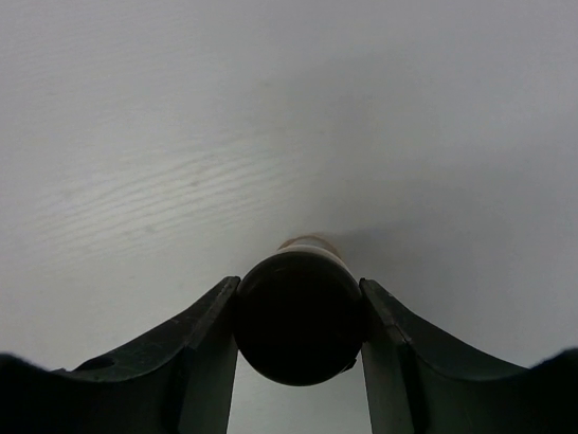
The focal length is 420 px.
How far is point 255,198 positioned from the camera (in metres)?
0.228

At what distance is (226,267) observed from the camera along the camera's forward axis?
0.750 feet

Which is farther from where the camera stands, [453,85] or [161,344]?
[453,85]

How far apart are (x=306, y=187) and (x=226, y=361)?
5.12 inches

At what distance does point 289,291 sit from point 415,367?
5.2cm

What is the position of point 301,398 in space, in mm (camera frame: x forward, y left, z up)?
(232, -7, -102)

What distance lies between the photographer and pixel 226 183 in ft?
0.746

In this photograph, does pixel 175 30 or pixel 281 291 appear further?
pixel 175 30

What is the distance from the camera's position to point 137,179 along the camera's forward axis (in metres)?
0.226

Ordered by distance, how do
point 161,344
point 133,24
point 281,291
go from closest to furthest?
1. point 161,344
2. point 281,291
3. point 133,24

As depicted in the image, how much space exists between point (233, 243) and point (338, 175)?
6.8 centimetres

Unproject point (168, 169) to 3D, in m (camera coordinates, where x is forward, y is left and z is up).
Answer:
(0.226, 0.064, 0.025)

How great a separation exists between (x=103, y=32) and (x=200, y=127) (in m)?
0.071

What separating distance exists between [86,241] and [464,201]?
209 millimetres

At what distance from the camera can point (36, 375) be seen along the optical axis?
0.134 ft

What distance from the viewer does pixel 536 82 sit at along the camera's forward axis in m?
0.231

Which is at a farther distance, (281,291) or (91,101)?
(91,101)

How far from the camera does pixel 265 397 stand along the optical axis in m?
0.231

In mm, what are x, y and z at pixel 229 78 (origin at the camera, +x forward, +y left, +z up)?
(226, 32, 74)

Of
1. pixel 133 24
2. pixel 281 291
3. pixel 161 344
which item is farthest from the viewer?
pixel 133 24

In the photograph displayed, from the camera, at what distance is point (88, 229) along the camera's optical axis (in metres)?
0.226

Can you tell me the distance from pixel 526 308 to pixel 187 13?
25.0 cm

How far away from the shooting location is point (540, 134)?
0.231 meters
